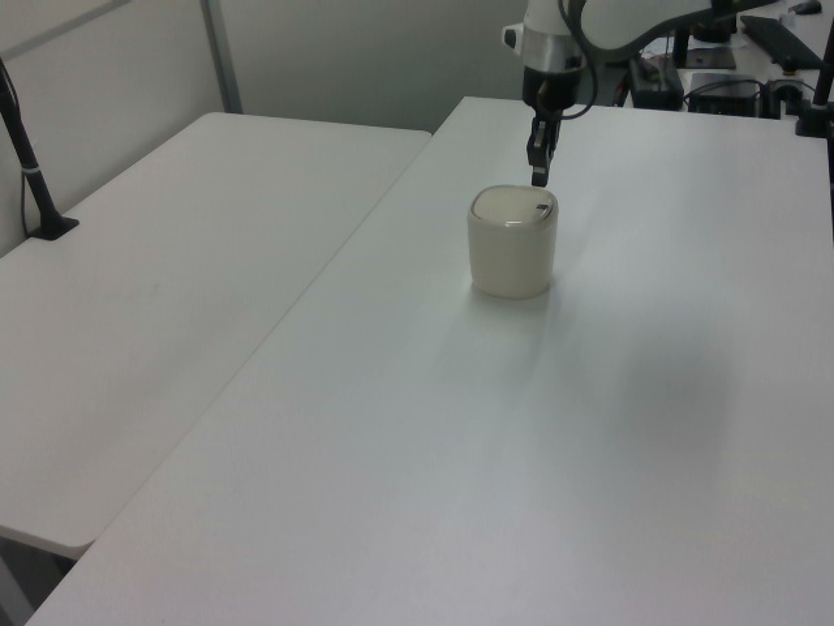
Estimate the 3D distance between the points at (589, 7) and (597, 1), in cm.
1.0
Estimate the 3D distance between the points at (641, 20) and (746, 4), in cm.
10.4
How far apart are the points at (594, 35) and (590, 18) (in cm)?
1.9
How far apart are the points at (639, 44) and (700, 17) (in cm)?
6.8
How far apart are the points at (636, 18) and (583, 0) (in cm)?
6.2
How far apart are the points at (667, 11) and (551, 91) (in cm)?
21.4
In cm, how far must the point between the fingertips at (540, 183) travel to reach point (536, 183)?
1.5
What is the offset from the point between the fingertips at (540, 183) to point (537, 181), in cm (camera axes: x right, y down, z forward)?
-0.6, 0.1, -1.6
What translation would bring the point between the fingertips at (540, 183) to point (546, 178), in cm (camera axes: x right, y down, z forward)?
0.7, -0.5, -1.7
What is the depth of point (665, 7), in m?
0.843
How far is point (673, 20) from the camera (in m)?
0.850
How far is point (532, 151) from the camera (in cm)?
107.4
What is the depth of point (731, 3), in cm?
82.6
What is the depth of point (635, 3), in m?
0.847
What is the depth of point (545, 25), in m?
0.982
